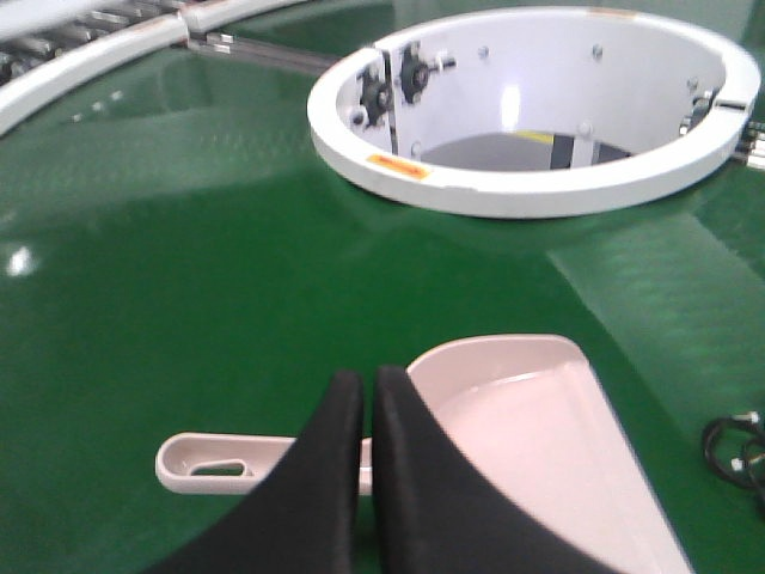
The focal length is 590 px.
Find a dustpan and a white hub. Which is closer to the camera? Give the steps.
Dustpan: pixel (526, 432), depth: about 41.1 cm
White hub: pixel (502, 193), depth: about 59.5 cm
Compare the depths: 41.1 < 59.5
Closer to the camera: dustpan
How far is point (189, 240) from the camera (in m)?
0.644
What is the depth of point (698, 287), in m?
0.513
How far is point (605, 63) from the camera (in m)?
1.026
